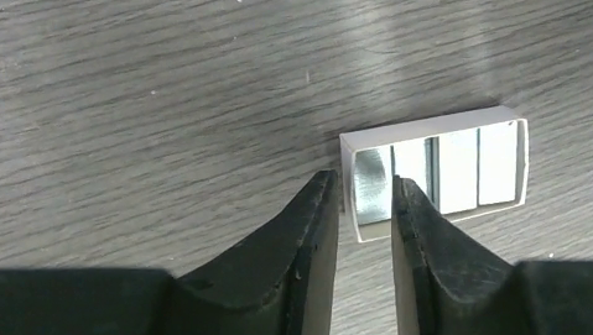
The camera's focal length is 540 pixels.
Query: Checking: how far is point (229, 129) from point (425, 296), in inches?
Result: 3.7
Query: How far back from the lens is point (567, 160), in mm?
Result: 175
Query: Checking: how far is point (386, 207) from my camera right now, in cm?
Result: 16.1
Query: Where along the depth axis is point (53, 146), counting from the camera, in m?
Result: 0.145
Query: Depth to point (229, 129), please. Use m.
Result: 0.151
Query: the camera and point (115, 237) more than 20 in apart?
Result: No.
